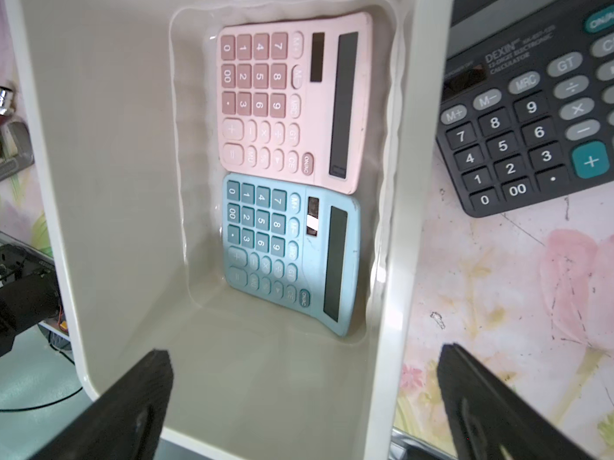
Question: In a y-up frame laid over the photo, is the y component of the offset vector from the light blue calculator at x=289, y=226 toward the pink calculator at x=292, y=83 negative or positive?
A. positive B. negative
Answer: A

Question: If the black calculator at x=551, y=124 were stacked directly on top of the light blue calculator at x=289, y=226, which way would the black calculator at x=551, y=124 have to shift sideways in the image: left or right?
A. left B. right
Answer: A

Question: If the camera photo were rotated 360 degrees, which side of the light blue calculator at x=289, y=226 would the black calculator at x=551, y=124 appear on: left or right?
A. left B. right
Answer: B

